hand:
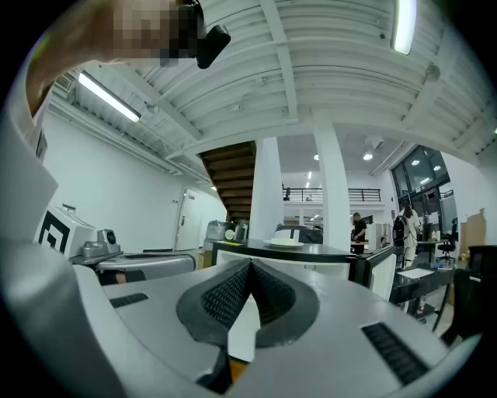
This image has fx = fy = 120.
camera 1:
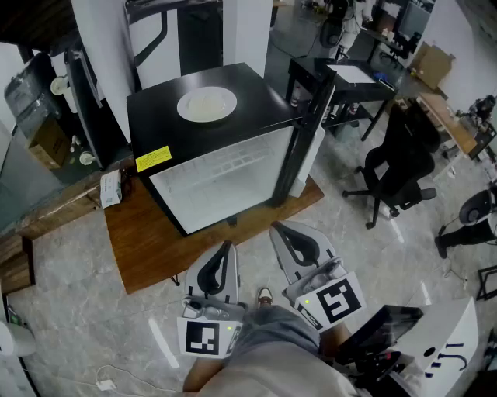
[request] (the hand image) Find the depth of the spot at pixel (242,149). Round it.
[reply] 2.1 m
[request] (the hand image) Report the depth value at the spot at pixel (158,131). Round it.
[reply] 1.8 m
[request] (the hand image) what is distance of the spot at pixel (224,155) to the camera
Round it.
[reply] 2.3 m
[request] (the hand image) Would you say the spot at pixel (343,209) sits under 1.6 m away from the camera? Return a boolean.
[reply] true
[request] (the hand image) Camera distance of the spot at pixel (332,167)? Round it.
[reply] 1.1 m
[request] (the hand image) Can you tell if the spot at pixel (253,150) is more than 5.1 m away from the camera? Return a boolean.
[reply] false
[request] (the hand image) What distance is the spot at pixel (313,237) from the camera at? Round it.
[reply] 1.4 m
